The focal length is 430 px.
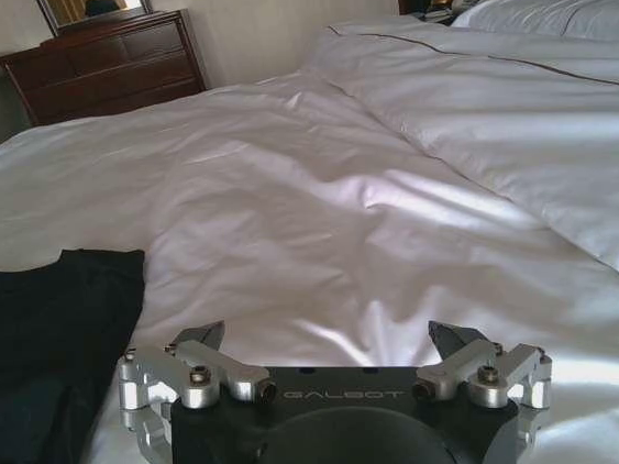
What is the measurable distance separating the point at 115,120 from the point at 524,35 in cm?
116.7

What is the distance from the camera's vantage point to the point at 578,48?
57.2cm

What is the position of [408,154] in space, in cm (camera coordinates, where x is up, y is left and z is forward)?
(11.9, -15.2, 66.4)

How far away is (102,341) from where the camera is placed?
17.56 inches

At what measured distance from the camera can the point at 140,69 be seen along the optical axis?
277.2 centimetres

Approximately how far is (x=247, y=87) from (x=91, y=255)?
1.022m

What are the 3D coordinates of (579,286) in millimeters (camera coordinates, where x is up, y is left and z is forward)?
(-44, -221, 350)

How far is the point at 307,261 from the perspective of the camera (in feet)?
1.623

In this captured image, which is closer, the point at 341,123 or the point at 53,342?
the point at 53,342

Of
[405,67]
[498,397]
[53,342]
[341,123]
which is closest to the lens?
[498,397]

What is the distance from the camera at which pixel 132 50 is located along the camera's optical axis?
8.905 ft

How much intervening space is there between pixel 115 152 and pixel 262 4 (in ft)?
8.471

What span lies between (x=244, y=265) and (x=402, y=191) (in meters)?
0.216

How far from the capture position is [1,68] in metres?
2.639

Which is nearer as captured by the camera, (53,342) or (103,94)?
(53,342)

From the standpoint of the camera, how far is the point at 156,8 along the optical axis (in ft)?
9.933

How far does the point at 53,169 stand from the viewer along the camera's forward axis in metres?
1.012

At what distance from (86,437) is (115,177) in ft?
2.068

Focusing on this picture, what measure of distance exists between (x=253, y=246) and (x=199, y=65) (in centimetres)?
263.4

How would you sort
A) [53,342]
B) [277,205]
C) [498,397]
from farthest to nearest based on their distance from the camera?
[277,205]
[53,342]
[498,397]

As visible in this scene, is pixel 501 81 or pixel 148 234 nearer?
pixel 501 81

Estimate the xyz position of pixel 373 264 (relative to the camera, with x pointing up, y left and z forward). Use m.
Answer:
(-0.035, -0.068, 0.462)

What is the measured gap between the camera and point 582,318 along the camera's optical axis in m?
0.325
